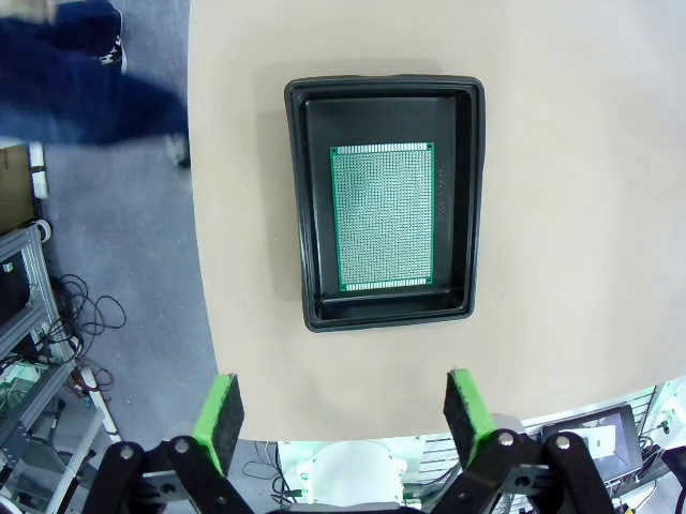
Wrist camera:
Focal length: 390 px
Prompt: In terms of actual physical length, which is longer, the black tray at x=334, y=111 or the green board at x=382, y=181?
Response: the black tray

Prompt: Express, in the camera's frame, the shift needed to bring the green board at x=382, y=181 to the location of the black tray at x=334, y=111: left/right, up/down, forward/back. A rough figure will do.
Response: left by 36 millimeters; up by 48 millimeters; back by 23 millimeters

